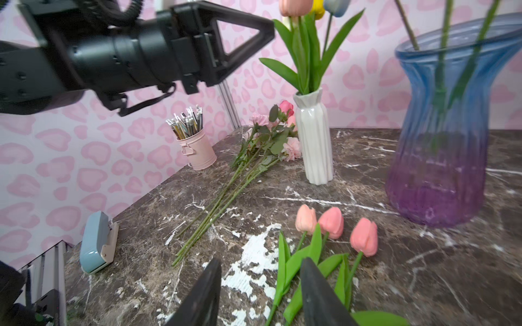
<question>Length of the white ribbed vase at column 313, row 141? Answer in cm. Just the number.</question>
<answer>17.8</answer>
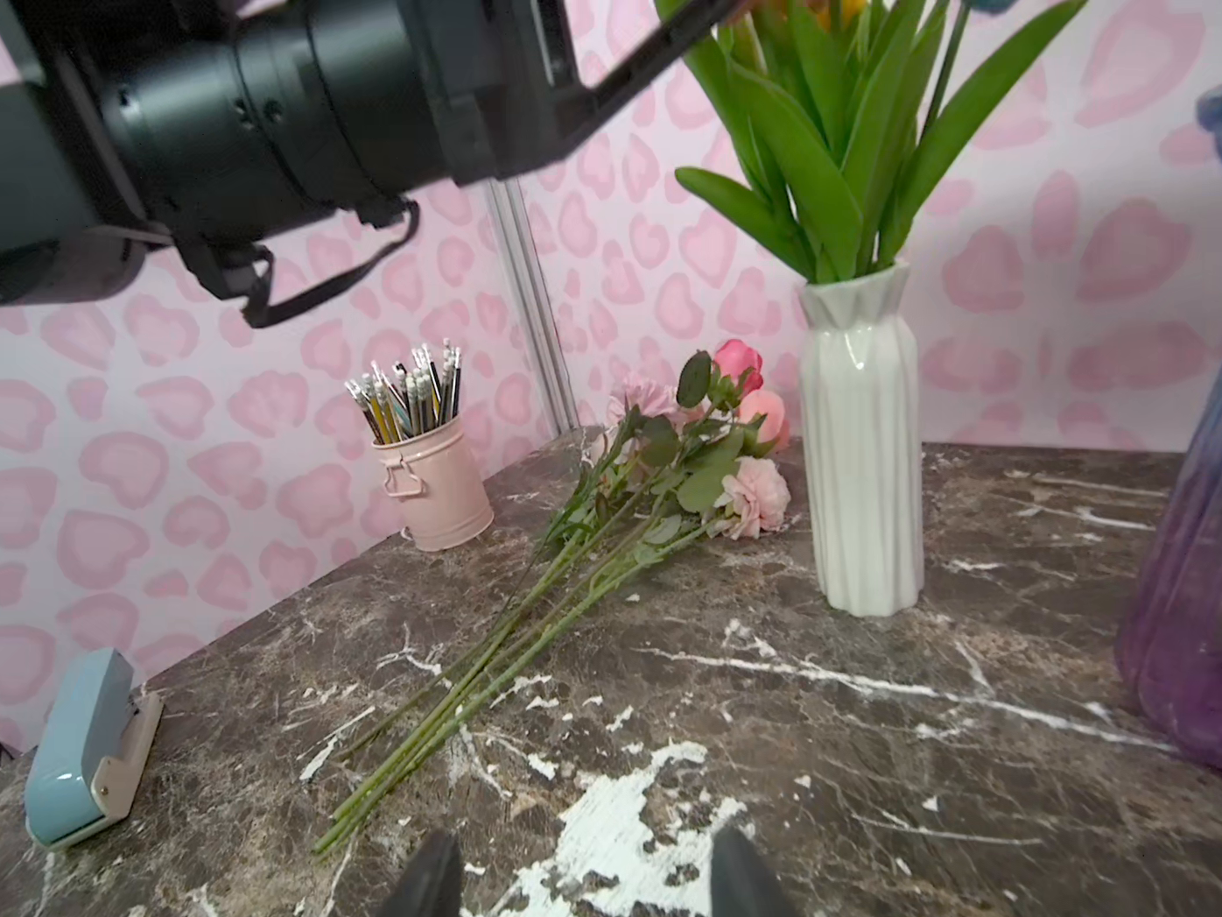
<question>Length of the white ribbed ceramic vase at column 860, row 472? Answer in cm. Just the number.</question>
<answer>17.9</answer>
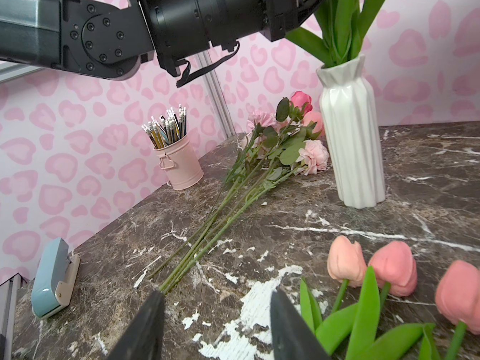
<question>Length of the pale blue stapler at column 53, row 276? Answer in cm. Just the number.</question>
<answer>13.7</answer>
